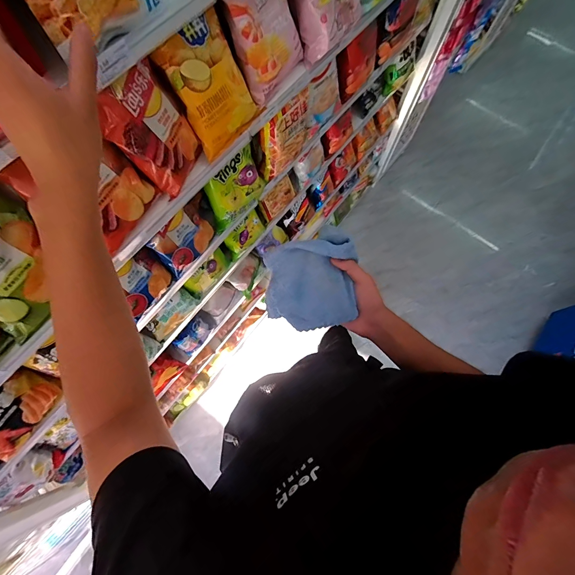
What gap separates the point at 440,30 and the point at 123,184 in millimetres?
1237

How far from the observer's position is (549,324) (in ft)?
5.00

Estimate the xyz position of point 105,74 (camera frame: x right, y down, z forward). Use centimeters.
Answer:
(-20.5, -24.0, 35.3)

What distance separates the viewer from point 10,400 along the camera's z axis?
0.56 metres

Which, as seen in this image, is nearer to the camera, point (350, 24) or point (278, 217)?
point (350, 24)

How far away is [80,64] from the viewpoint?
25.4 centimetres

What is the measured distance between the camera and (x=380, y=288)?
197.4cm

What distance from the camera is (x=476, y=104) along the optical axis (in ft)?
7.44

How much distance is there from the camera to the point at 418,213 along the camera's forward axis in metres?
1.76

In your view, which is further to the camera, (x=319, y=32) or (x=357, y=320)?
(x=319, y=32)

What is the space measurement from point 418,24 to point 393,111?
0.38 m

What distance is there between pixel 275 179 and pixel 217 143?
0.29 metres

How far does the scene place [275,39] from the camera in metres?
0.55

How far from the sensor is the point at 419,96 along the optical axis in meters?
1.38

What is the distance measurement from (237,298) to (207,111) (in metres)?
0.72

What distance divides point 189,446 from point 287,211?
115.1 cm

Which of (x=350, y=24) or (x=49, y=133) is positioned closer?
(x=49, y=133)

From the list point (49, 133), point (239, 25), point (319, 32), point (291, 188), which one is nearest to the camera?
point (49, 133)

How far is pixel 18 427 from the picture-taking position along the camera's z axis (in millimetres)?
580

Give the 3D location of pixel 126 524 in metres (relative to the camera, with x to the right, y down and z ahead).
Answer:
(-0.119, 0.174, 0.230)

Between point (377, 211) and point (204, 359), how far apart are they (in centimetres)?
126.8

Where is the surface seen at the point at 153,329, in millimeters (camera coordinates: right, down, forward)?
(-365, 114, 850)

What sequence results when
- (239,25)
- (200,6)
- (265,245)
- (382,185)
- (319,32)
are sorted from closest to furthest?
(200,6), (239,25), (319,32), (265,245), (382,185)
